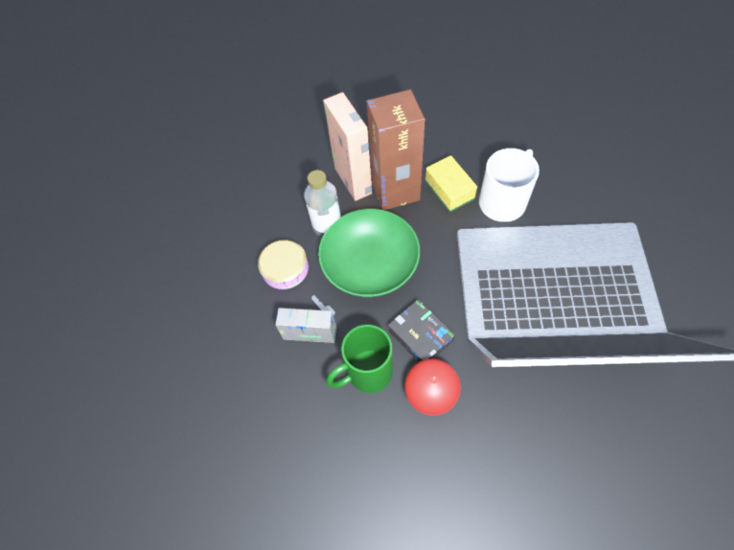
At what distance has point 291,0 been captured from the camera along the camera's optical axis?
4.254 feet

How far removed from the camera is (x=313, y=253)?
954mm

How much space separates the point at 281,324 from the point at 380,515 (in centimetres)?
31.9

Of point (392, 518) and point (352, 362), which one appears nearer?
point (392, 518)

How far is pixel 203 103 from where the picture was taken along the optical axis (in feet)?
3.762

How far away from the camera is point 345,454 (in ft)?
2.577

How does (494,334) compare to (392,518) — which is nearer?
(392,518)

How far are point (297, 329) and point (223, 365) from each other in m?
0.147

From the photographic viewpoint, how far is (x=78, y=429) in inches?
32.49

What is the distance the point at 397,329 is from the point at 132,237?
541mm

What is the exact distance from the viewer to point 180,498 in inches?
30.28

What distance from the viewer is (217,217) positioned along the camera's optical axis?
1.002m

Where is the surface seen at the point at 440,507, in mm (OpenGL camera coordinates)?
(105, -334, -745)

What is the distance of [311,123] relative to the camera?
110.3cm

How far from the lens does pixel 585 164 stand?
1014 mm

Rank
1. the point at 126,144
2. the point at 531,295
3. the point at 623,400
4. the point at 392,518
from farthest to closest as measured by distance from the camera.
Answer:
the point at 126,144 → the point at 531,295 → the point at 623,400 → the point at 392,518

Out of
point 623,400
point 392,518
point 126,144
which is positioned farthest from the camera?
point 126,144

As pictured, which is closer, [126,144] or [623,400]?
[623,400]

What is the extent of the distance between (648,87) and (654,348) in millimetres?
667

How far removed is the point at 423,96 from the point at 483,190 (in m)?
0.306

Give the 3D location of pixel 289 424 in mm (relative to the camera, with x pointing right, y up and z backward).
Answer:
(-120, -234, -811)

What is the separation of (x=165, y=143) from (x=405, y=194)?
53.0 cm

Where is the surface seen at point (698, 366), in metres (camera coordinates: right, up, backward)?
(0.522, -0.144, -0.819)
